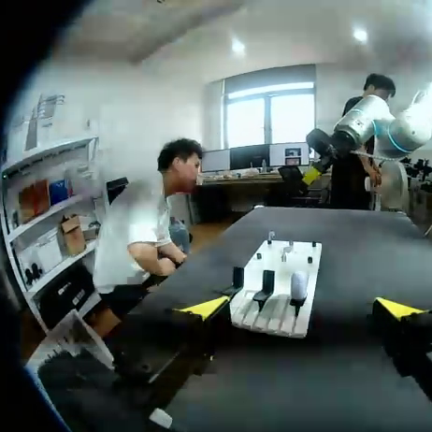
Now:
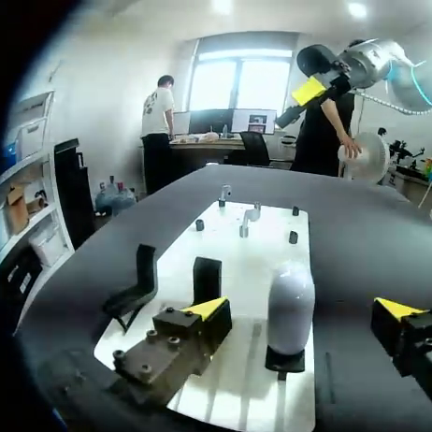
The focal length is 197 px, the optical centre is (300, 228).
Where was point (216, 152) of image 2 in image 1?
[258, 186]
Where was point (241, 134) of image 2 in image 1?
[279, 168]
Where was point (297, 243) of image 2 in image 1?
[312, 263]
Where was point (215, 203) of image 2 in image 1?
[265, 242]
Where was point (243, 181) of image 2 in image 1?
[283, 223]
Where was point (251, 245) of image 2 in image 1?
[288, 265]
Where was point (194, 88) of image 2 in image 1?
[228, 126]
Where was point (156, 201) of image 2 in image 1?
[225, 240]
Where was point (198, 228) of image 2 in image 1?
[258, 258]
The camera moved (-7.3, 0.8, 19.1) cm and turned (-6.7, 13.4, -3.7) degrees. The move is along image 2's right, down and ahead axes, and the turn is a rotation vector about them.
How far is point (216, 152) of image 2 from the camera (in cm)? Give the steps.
Match in image 1: (258, 186)
Lens distortion: too large to triangulate
Estimated depth ≈ 246.0 cm
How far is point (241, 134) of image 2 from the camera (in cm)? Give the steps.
Match in image 1: (279, 168)
Lens distortion: too large to triangulate
Estimated depth ≈ 156.5 cm
